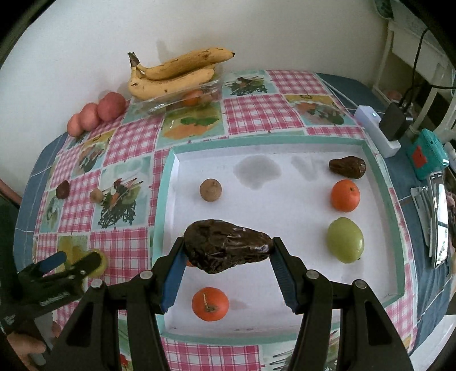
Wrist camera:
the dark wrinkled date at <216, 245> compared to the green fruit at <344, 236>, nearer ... The dark wrinkled date.
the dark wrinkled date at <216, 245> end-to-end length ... 2.1 inches.
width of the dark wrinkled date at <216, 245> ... 1.1 inches.
